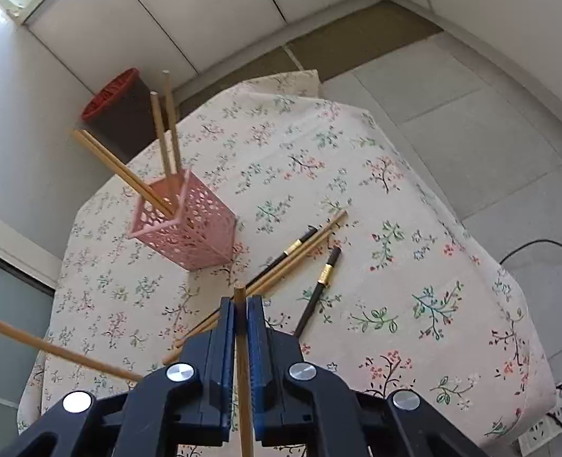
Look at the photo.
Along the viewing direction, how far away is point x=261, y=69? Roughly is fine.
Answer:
116 centimeters
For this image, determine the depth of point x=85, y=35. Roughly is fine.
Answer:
93 centimeters
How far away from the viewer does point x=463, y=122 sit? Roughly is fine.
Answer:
66 centimeters
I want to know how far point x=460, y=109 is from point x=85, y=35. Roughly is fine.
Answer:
126 centimeters
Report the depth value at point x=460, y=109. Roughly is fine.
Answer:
68 centimeters
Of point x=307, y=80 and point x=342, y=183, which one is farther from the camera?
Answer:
Point x=307, y=80
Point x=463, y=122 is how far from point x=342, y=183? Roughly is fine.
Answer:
49 centimeters
